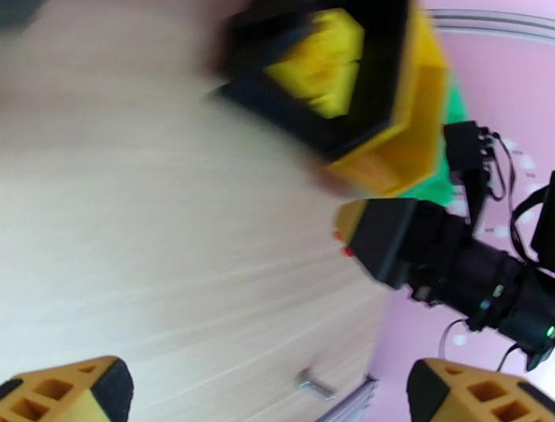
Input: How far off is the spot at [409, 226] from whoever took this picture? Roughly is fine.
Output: 206 mm
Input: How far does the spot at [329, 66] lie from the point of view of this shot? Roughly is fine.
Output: 218 mm
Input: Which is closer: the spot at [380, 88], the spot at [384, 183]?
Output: the spot at [380, 88]
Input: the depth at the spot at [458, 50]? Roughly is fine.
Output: 472 mm
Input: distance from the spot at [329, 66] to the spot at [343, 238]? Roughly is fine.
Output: 124 mm
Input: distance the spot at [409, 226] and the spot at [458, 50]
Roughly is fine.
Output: 472 mm
